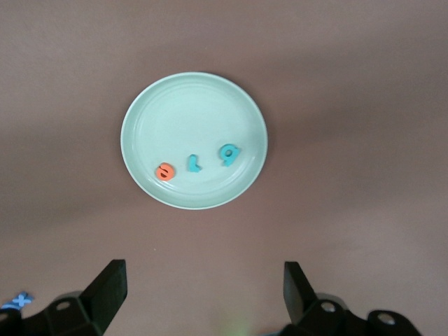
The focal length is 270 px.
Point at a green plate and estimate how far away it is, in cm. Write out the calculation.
Pixel: (190, 113)
Endpoints: (121, 140), (267, 140)
Apparent span = 267 − 121 = 146 px
True span ≈ 19.6 cm
Distance from the camera = focal length × true span / apparent span = 270 × 19.6 / 146 = 36.2 cm
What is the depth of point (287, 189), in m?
0.440
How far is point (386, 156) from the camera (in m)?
0.429
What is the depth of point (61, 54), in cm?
33.2
